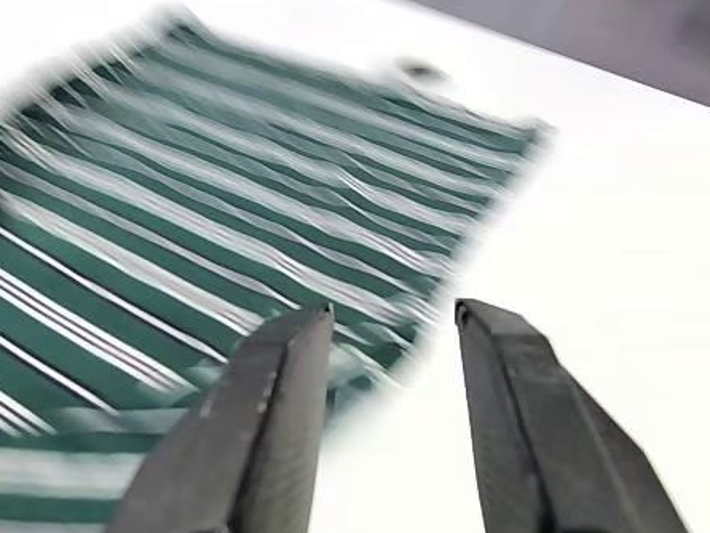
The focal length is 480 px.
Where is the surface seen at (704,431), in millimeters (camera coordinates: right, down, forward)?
(159, 76, 206)

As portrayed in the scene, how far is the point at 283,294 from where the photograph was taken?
0.804ft

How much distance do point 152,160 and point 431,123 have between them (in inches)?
7.49

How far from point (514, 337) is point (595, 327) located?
0.623 ft

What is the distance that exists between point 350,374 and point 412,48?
332 millimetres

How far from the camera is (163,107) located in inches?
14.08

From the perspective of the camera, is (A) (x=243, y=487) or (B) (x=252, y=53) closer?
(A) (x=243, y=487)

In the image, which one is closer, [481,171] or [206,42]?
[481,171]

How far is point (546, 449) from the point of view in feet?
0.193

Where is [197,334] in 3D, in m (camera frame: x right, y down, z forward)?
(-0.070, 0.030, 0.229)

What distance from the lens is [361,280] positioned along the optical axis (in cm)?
25.4

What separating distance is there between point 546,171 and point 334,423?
0.223m

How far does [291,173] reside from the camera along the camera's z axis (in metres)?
0.311

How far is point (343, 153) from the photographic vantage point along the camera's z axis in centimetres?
32.8

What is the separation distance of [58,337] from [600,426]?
0.230m

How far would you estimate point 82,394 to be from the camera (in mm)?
209

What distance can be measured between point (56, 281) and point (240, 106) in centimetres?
17.9

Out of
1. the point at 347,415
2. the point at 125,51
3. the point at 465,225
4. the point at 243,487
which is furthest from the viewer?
the point at 125,51

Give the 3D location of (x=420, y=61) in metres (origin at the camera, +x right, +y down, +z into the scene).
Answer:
(0.058, -0.181, 0.420)

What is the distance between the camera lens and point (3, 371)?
8.52 inches

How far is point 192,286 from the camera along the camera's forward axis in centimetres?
24.7

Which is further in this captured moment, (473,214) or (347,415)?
(473,214)

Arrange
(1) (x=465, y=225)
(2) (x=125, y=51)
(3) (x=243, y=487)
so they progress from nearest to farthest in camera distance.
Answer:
(3) (x=243, y=487) < (1) (x=465, y=225) < (2) (x=125, y=51)
